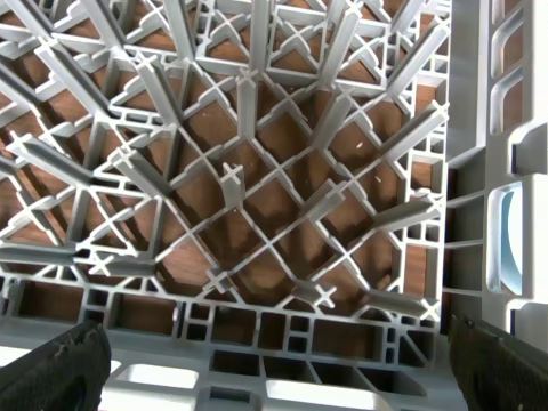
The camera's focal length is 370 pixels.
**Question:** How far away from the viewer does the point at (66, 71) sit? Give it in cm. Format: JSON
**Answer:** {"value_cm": 20.3}

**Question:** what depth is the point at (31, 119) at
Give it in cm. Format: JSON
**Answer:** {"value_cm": 27.1}

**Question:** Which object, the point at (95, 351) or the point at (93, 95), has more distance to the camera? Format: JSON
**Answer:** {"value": "point at (93, 95)"}

